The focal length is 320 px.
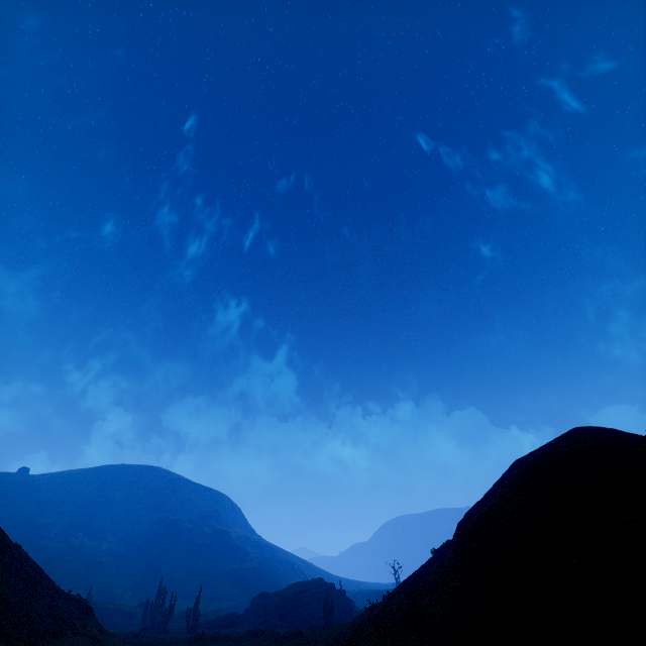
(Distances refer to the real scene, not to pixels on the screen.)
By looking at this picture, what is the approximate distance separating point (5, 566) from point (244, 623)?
128 ft

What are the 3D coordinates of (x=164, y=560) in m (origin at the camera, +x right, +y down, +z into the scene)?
(-36.82, 55.06, 74.81)

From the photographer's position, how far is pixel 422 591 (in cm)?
849

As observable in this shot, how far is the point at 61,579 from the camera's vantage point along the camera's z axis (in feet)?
210

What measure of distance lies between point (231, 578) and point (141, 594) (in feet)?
57.8

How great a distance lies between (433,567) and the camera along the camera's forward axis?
32.0 feet

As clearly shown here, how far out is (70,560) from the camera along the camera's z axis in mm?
70062

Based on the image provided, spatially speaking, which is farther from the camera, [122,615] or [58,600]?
[122,615]

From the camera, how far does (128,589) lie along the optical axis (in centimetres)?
6581

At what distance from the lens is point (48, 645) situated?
12070 mm

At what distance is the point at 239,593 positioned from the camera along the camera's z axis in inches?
2694

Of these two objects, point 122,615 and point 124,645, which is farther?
point 122,615

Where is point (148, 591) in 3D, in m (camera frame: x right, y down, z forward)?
(-35.51, 54.86, 65.88)

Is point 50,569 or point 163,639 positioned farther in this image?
point 50,569

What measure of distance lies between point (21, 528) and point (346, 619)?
276 ft

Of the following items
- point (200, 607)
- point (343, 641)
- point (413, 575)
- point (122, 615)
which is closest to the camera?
point (413, 575)

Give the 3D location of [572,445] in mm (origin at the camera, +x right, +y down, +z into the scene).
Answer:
(3607, 1771, 4664)

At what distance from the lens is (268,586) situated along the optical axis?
240ft

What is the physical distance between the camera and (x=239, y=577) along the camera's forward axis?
7244 cm

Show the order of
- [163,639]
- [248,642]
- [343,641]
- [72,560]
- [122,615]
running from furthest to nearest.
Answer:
[72,560]
[122,615]
[163,639]
[248,642]
[343,641]

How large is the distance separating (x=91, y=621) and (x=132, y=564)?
72081mm

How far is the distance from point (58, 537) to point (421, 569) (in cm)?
10539

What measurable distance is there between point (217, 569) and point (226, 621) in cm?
4074
